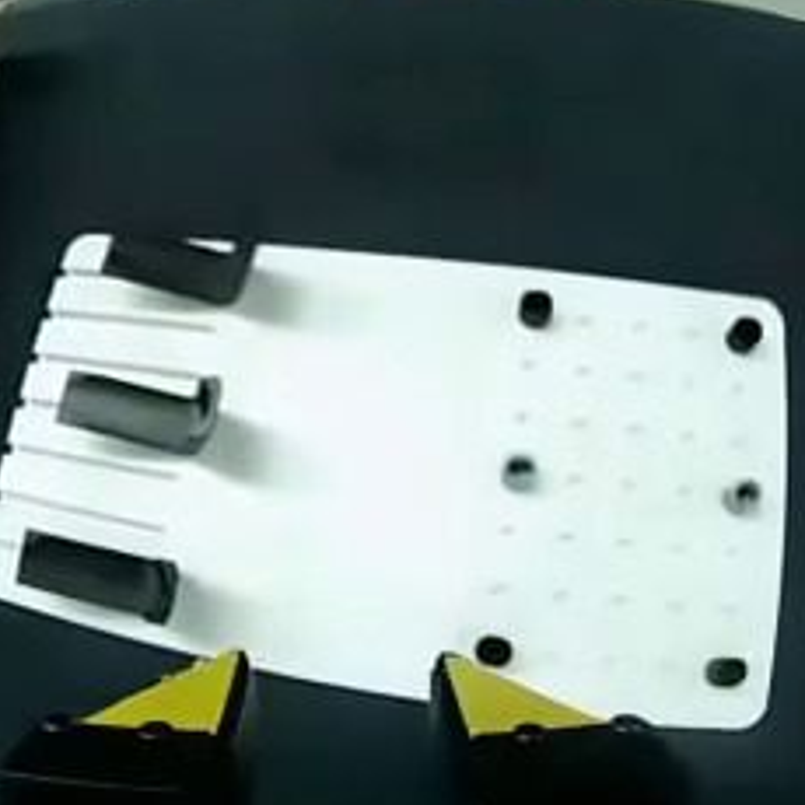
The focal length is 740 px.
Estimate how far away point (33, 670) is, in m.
0.255
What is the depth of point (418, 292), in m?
0.276
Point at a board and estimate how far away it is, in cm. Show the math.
Location: (397, 470)
Edge pixels: (367, 690), (412, 255)
Span in pixels = √((412 - 367)² + (690 - 255)²) = 437 px
Actual span ≈ 16.1 cm
Distance = focal length · actual span / span in pixels = 740 · 16.1 / 437 = 27.3 cm
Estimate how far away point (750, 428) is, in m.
0.238
